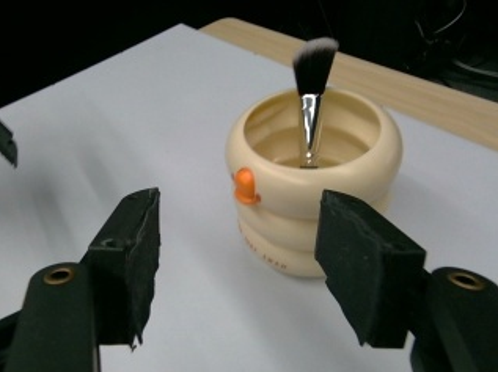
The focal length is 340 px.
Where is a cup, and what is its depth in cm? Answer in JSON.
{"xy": [278, 189], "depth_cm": 18.2}
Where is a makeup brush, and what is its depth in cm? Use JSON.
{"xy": [313, 58], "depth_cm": 21.2}
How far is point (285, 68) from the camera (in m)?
0.44
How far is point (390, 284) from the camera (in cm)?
7.0
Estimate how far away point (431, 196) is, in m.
0.27
